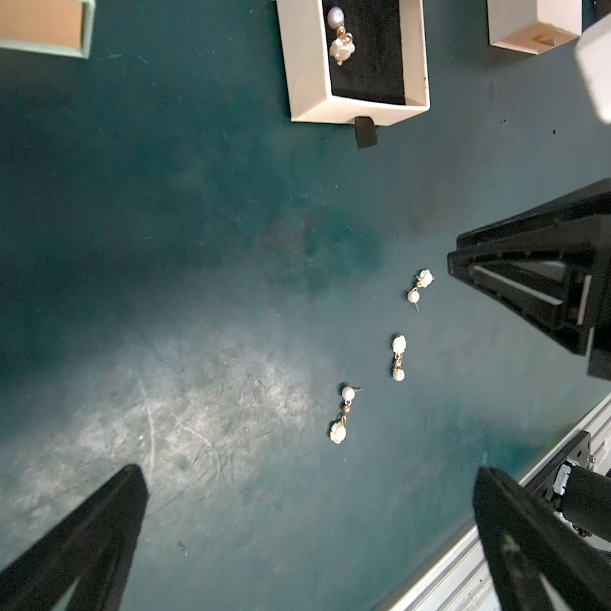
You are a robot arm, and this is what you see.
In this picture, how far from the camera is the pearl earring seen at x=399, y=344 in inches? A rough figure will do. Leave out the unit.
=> 9
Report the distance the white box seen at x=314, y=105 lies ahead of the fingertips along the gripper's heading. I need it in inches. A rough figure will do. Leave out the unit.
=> 5
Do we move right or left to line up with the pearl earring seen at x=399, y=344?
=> right
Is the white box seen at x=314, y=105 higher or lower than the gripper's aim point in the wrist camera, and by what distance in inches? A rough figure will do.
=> up: 4
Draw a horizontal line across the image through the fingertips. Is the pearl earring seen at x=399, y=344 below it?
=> no
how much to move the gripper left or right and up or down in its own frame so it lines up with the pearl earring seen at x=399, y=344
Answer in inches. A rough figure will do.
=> right: 2, then down: 2
